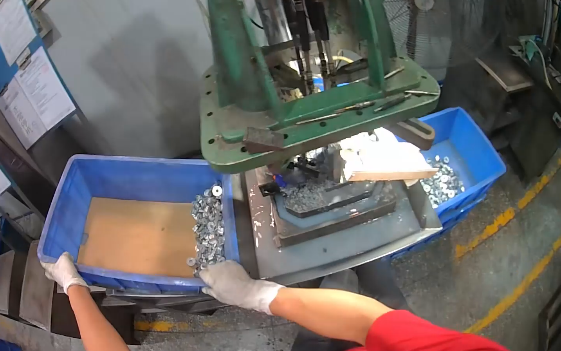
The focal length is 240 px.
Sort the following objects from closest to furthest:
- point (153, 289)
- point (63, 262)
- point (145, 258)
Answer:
1. point (63, 262)
2. point (153, 289)
3. point (145, 258)

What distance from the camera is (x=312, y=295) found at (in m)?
0.388

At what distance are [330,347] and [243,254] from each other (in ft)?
1.088

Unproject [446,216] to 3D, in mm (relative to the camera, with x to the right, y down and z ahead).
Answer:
(652, 163, 759)

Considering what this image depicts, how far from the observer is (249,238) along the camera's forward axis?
59.4 centimetres

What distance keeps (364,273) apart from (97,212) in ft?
2.971

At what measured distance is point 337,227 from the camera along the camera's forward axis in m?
0.539

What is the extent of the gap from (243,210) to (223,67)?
416 millimetres

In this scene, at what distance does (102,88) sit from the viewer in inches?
42.33

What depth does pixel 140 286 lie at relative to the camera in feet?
1.770

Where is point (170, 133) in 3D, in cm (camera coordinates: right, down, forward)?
(-75.6, -28.9, 151.7)

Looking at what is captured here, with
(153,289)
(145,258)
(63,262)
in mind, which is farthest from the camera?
(145,258)

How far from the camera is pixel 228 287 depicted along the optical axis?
16.99 inches

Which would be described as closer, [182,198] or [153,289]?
[153,289]

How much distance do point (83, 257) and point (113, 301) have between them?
0.448m

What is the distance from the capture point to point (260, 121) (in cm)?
31.5

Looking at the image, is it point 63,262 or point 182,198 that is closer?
point 63,262

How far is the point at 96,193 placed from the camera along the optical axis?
672 mm

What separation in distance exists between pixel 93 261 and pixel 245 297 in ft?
1.909

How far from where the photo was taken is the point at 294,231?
528 mm

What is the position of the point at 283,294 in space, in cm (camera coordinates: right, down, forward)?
(1.2, 22.0, 40.8)

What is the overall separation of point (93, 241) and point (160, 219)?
0.890 feet

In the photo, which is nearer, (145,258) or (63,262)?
(63,262)
